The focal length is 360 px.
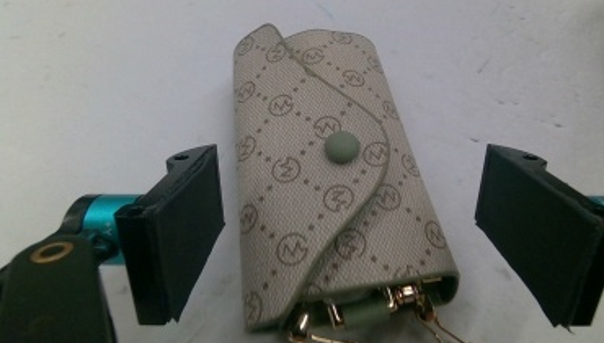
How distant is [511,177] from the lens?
83 mm

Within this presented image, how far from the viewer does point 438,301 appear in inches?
4.10

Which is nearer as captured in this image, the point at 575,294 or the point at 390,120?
the point at 575,294

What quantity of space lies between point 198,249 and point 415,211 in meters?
0.060

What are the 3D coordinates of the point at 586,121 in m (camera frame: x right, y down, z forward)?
(0.128, -0.022, 0.151)

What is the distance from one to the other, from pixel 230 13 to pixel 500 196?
15.6 centimetres

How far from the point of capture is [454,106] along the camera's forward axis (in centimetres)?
15.4

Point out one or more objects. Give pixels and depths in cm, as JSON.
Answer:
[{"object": "gold clasps", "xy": [407, 296], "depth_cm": 9.4}, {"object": "key pouch", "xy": [332, 170], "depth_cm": 10.0}]

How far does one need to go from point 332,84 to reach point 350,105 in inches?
0.61

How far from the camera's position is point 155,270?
69 mm

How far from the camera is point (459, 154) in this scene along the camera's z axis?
0.141 m

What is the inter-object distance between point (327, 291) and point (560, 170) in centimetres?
11.3

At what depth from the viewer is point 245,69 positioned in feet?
0.425

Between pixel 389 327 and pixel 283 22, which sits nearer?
pixel 389 327

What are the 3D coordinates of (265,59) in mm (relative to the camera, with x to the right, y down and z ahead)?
(-13, -40, 126)

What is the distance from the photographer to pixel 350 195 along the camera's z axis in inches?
3.78

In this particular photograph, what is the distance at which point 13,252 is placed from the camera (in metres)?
0.120

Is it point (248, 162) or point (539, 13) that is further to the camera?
point (539, 13)
